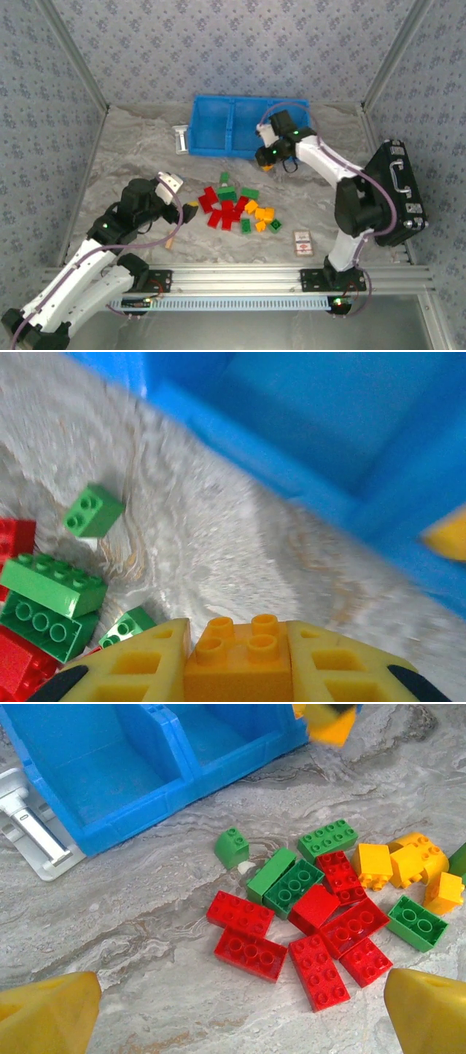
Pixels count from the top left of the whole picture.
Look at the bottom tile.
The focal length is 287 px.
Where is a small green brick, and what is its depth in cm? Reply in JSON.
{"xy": [233, 845], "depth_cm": 32.3}
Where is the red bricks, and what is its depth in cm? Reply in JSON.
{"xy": [251, 952], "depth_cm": 27.4}
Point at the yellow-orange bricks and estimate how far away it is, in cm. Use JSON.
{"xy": [397, 864], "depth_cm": 30.1}
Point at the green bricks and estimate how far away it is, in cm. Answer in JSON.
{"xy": [291, 887], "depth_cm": 30.8}
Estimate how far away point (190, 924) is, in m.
0.308
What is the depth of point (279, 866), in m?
0.302
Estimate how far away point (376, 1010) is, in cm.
25.7
